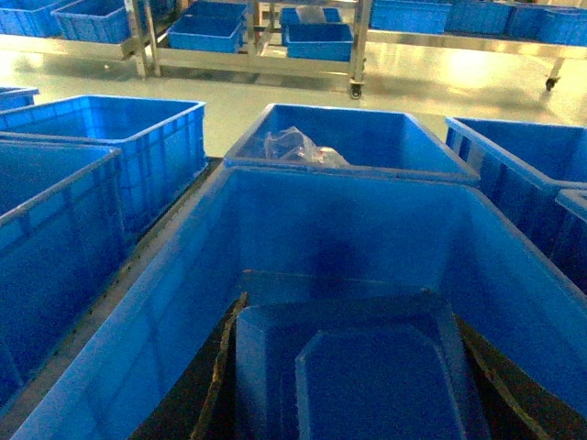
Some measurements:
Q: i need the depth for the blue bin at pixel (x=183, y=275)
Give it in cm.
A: about 30.1 cm
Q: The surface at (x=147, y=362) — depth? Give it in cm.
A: about 24.1 cm
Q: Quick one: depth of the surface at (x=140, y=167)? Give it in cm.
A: about 60.8 cm
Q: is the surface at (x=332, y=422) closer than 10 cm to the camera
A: yes
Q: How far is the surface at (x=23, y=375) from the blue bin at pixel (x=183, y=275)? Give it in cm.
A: about 20.4 cm
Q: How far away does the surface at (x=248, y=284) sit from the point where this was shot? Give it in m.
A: about 0.512 m
